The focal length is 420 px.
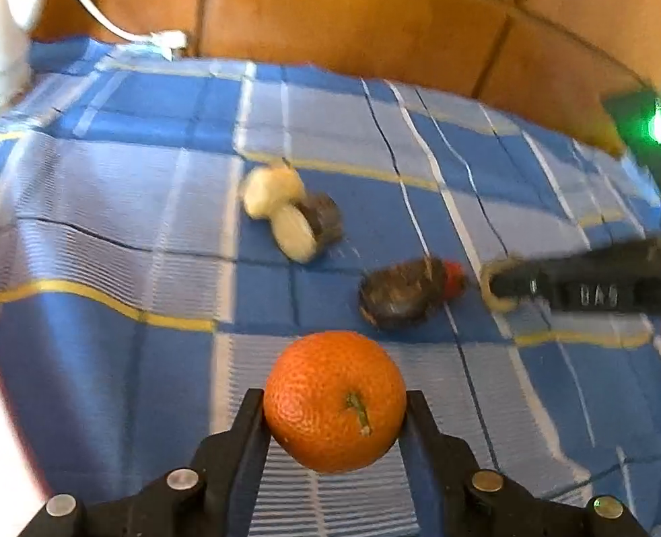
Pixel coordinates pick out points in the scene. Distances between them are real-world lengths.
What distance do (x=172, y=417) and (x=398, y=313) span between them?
0.118 meters

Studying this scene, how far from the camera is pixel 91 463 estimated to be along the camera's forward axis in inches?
4.83

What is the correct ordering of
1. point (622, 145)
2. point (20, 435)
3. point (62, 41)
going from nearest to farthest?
point (20, 435), point (62, 41), point (622, 145)

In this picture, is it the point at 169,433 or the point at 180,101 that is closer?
the point at 169,433

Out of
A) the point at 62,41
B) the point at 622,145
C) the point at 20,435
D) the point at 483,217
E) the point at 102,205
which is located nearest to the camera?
the point at 20,435

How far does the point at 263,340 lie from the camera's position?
0.200 metres

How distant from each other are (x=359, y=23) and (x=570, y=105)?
0.377 m

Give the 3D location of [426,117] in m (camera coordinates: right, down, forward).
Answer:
(0.109, -0.174, 0.444)

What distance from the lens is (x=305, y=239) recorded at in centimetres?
22.7

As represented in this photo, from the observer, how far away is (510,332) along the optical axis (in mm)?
248

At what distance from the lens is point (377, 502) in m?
0.154

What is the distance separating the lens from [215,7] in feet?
1.349

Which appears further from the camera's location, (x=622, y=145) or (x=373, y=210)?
(x=622, y=145)

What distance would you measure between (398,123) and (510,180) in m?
0.132

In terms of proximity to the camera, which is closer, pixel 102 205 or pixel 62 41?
pixel 102 205

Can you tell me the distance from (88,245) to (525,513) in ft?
0.740

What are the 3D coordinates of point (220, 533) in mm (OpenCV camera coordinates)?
(-20, 48, 62)

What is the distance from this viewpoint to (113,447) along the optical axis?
0.420 ft

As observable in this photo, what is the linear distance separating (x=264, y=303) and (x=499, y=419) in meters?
0.142

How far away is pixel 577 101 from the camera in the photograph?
560mm

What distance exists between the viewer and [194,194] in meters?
0.262

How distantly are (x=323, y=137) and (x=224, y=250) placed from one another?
16.6cm

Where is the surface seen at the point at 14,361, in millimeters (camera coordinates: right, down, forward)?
(-145, 40, 145)
